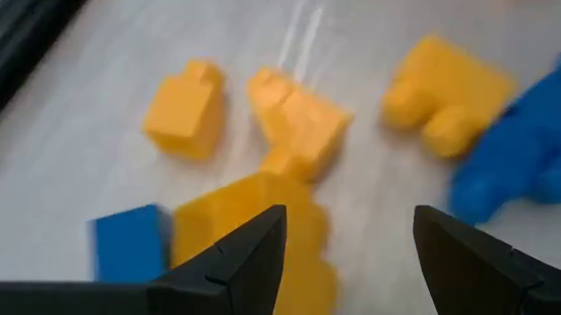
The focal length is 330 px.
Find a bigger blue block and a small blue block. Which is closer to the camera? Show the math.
Bigger blue block: pixel (552, 146), depth: about 18.8 cm
Small blue block: pixel (130, 244), depth: about 15.7 cm
Compare the depths: 15.7 < 18.8
Closer: small blue block
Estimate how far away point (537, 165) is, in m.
0.184
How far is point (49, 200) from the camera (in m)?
0.196
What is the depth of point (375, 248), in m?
0.191
